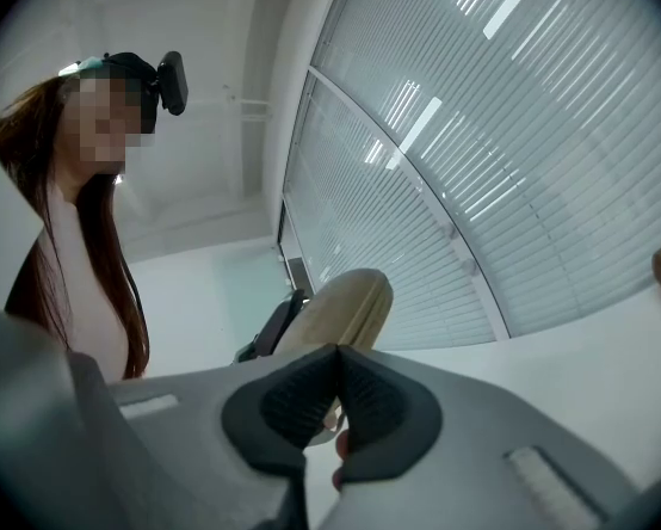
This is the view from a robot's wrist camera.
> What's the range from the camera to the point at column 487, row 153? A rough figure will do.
26 cm
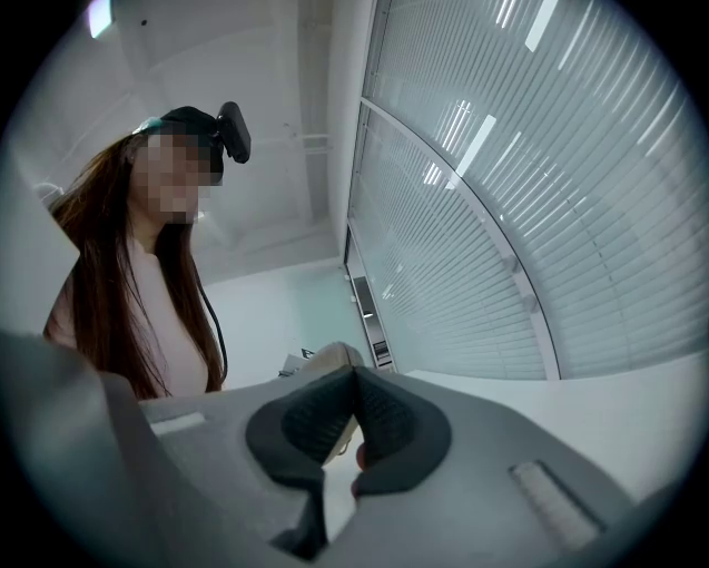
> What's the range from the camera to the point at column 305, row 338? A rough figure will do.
212 cm
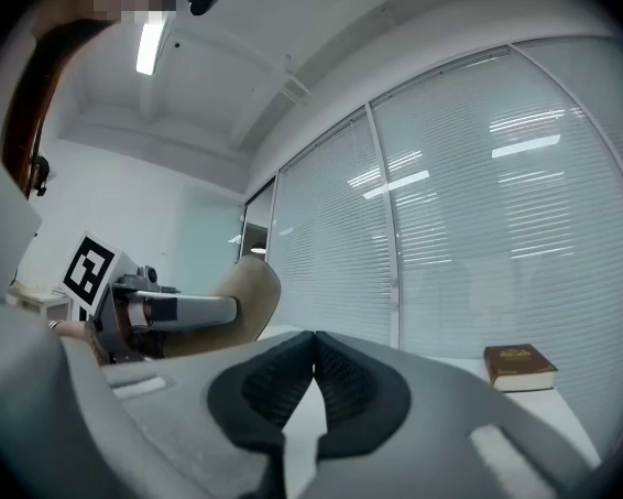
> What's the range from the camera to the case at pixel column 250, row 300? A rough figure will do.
18 cm
